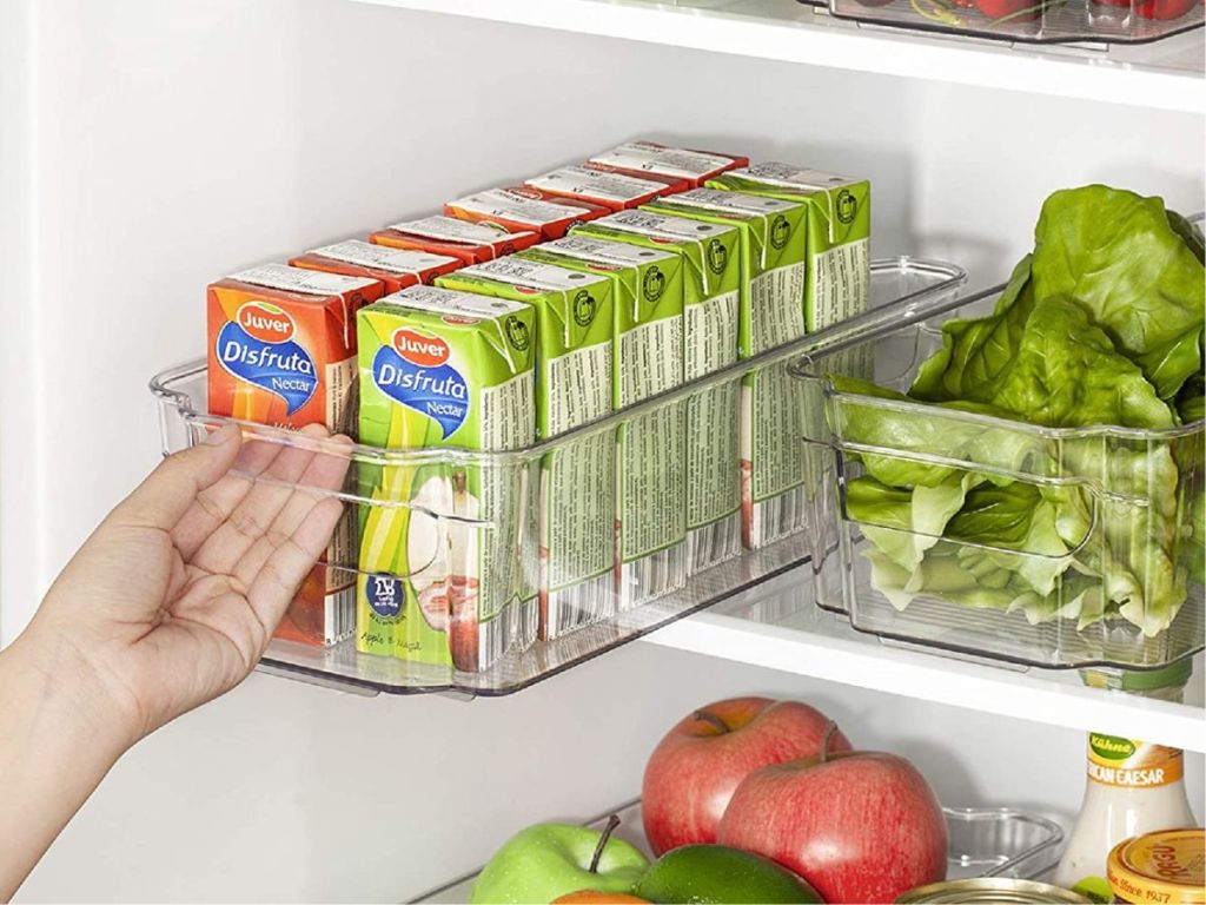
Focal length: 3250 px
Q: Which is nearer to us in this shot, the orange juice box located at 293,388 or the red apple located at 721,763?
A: Looks like the orange juice box.
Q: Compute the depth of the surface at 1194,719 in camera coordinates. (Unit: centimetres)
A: About 98.4 cm.
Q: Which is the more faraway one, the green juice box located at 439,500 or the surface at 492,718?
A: the surface at 492,718
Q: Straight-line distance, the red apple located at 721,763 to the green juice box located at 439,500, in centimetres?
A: Approximately 26.1 cm.
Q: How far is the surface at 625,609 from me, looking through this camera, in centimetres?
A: Somewhere near 105.0 cm.
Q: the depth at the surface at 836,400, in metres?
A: Around 1.017 m.
